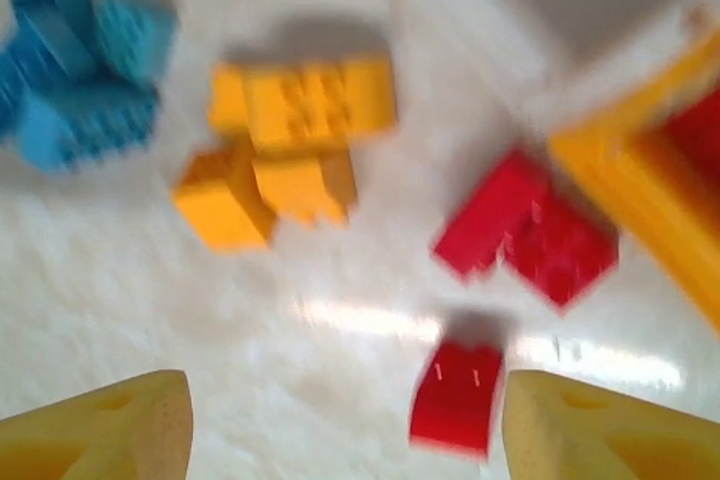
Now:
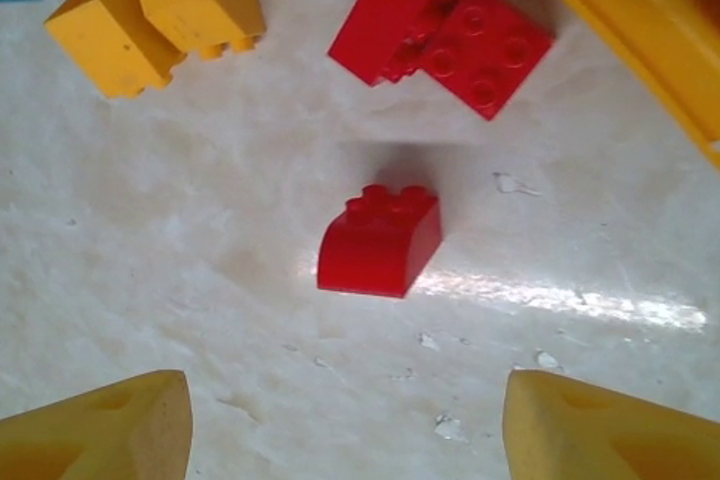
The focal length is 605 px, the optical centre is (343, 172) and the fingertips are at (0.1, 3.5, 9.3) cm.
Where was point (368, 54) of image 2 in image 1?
[467, 252]
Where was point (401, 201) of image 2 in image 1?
[479, 363]
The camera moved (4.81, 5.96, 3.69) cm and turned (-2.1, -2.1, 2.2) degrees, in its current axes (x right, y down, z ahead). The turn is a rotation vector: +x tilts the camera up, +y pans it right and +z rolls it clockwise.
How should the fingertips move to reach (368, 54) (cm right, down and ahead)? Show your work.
Match in image 1: (467, 252)
Lens distortion: small
Corrected for the turn = (467, 252) rotated by (2.1, 2.1, -2.2) degrees = (492, 225)
Parallax in y = 225 - 54 = 171 px
Pixels from centre = 225 - 172 = 53 px
Depth = (focal length * move down - pixels from centre * move ahead) / parallax = (605 * 5.96 - 53 * 3.69) / 171 = (3605.8 - 195.57) / 171 = 3410.23 / 171 = 19.9 cm
Right of the camera = (x - centre x) * depth / focal length = (368 - 343) * 19.9 / 605 = 0.8 cm
Down from the camera = (y - centre y) * depth / focal length = (54 - 172) * 19.9 / 605 = -3.9 cm
Offset = (right, down, depth) - fingertips = (0.8, -3.9, 19.9) - (0.1, 3.5, 9.3) = (0.7, -7.4, 10.6) cm
Between the fingers? no
